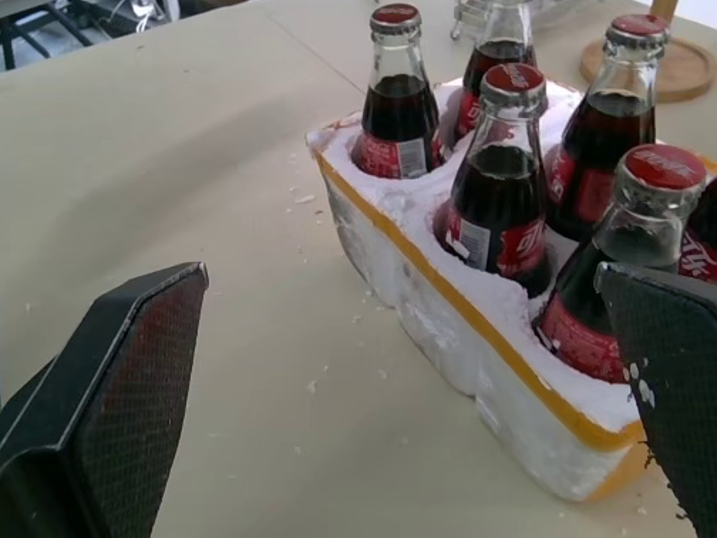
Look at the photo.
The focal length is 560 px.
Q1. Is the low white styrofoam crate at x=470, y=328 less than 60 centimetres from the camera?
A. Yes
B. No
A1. A.

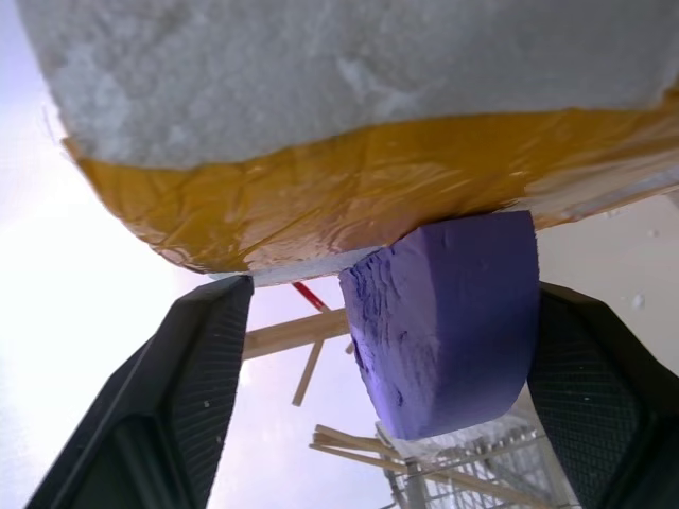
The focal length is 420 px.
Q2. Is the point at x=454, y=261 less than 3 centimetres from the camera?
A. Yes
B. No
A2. B.

